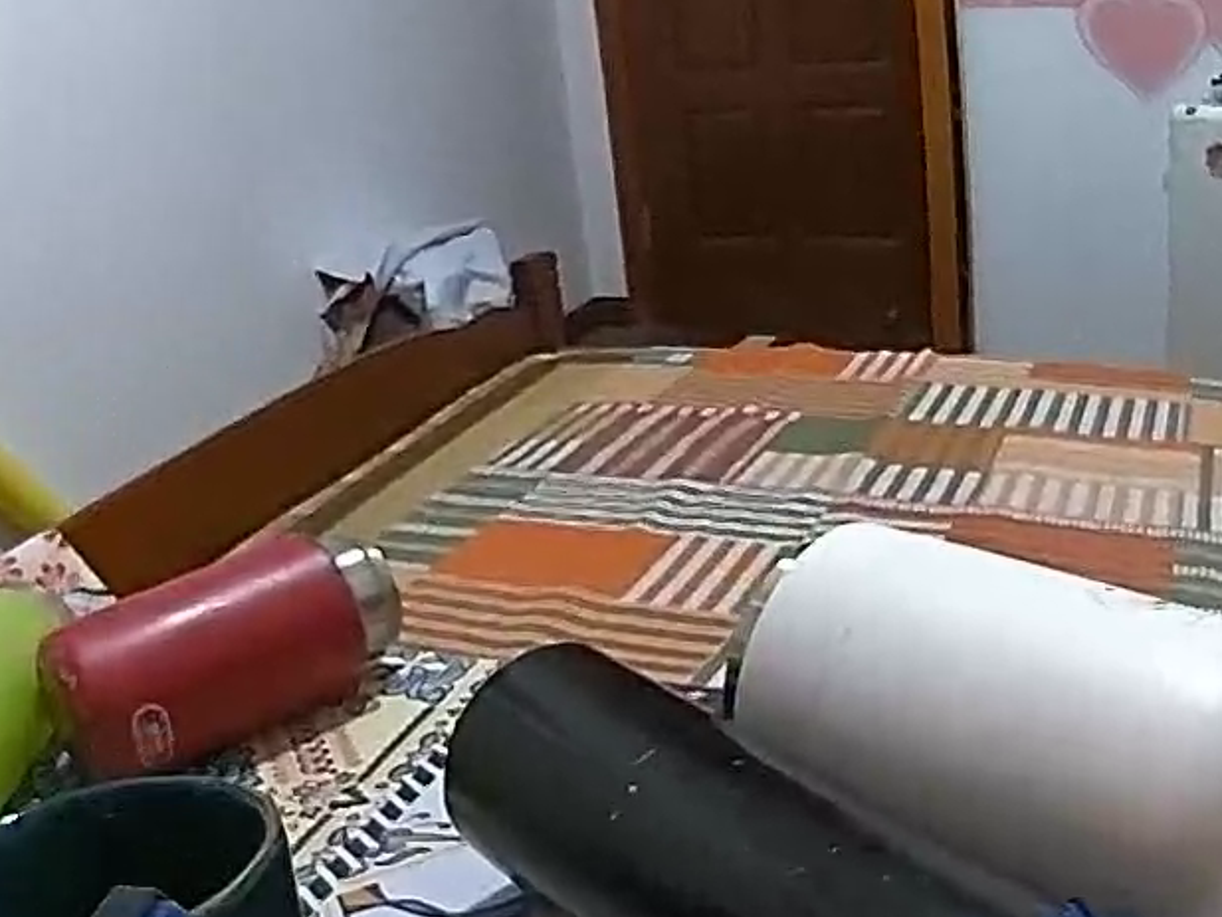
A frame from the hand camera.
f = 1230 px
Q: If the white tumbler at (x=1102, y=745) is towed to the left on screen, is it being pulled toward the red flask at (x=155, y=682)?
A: yes
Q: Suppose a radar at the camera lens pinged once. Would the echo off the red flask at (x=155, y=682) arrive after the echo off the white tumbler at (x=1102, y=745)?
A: yes
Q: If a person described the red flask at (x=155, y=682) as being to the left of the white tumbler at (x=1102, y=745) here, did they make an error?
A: no
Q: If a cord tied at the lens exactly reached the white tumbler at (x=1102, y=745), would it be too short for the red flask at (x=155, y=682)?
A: yes
